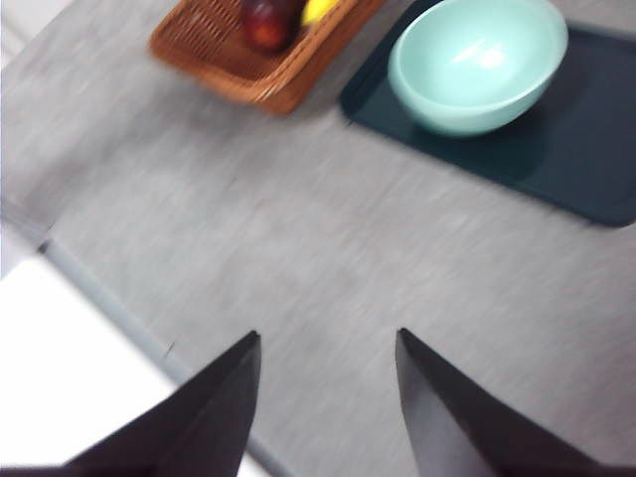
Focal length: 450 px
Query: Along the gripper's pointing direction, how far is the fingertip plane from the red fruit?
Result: 0.396 m forward.
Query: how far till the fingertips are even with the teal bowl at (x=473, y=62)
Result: I'd say 0.315 m.
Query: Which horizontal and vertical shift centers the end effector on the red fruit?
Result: Just 0.055 m left and 0.110 m up.
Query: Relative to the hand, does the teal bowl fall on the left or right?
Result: Looks like right.
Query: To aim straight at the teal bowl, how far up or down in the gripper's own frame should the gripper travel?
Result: The teal bowl is 0.073 m up.
